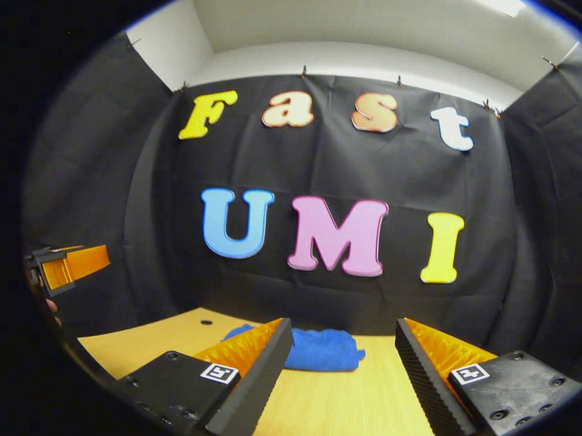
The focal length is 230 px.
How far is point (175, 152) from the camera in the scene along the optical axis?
996 millimetres

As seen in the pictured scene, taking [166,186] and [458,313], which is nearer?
[458,313]

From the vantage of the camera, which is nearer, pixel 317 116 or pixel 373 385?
pixel 373 385

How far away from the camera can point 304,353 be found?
0.605 metres

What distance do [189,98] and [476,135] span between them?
1.568 meters

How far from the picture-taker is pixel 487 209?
64.9 centimetres

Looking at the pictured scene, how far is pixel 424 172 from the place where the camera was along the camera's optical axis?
2.437ft

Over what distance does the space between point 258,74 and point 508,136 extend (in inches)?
56.98

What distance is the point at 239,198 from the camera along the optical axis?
910 mm

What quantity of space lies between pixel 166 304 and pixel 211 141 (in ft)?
3.012

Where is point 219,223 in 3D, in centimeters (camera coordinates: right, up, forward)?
(-30.8, -2.4, 89.7)

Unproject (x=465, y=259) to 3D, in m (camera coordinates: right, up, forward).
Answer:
(0.686, -0.192, 0.660)

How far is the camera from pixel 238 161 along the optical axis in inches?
36.70

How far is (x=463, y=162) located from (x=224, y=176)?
1050 millimetres

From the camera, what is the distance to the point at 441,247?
0.691 m

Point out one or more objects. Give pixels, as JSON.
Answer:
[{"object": "wooden table", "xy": [336, 411]}]

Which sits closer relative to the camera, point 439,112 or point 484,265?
point 484,265

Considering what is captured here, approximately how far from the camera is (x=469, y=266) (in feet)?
2.125
